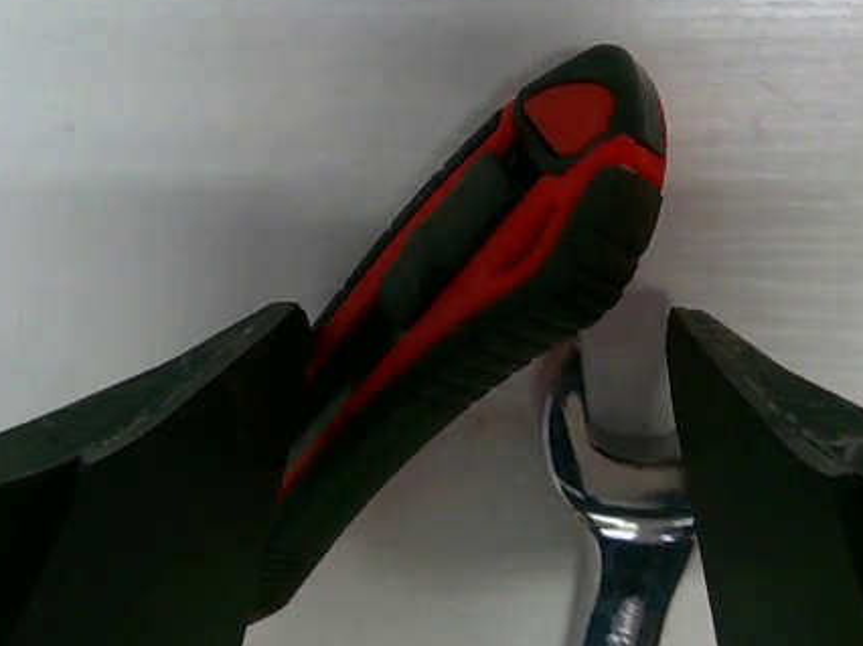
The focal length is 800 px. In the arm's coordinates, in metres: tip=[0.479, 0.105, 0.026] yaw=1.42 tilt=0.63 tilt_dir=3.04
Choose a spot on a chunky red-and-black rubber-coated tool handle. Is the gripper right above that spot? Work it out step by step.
Chunky red-and-black rubber-coated tool handle: pixel (491, 252)
Spot straight below the gripper: (484, 325)
Error right in the picture ≈ 0.003 m
Error up in the picture ≈ 0.021 m
Picture right, in the arm's axes = (cos(yaw), sin(yaw)) = (cos(1.42), sin(1.42)) = (0.150, 0.989)
Picture up, in the arm's axes = (-sin(yaw), cos(yaw)) = (-0.989, 0.150)
Move = error right * picture right + error up * picture up = 0.003 * (0.150, 0.989) + 0.021 * (-0.989, 0.150) = (-0.020, 0.006) m
Target = tip + move = (0.479, 0.105) + (-0.020, 0.006) = (0.459, 0.111) m
Distance to move = sqrt((-0.020)^2 + 0.006^2) = 0.021 m
Lined up (within 0.02 m)? 0.021 >= 0.02, so no
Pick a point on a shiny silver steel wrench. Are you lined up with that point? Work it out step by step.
Shiny silver steel wrench: pixel (620, 574)
Spot straight below the gripper: (484, 325)
Error right in the picture ≈ 0.028 m
Error up in the picture ≈ -0.056 m
Picture right, in the arm's axes = (cos(yaw), sin(yaw)) = (cos(1.42), sin(1.42)) = (0.150, 0.989)
Picture up, in the arm's axes = (-sin(yaw), cos(yaw)) = (-0.989, 0.150)
Move = error right * picture right + error up * picture up = 0.028 * (0.150, 0.989) + (-0.056) * (-0.989, 0.150) = (0.060, 0.019) m
Target = tip + move = (0.479, 0.105) + (0.060, 0.019) = (0.539, 0.124) m
Distance to move = sqrt(0.060^2 + 0.019^2) = 0.063 m
Lined up (within 0.02 m)? 0.063 >= 0.02, so no
